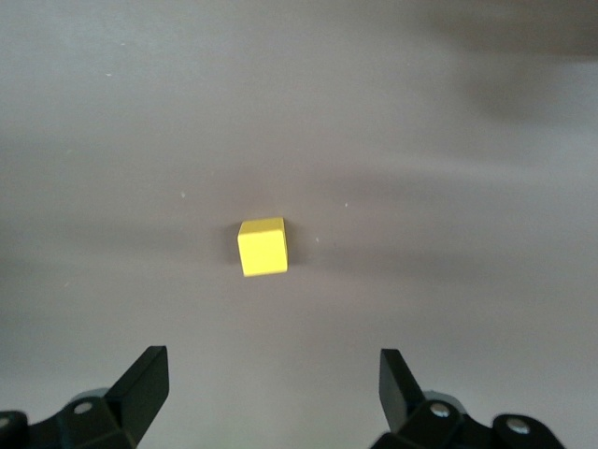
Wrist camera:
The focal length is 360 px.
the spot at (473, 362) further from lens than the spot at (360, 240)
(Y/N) Y.
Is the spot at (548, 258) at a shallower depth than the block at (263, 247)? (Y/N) N.
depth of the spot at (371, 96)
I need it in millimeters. 391mm.
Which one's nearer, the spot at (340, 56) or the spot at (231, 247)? The spot at (340, 56).
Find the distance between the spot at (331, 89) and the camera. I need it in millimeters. 386mm.
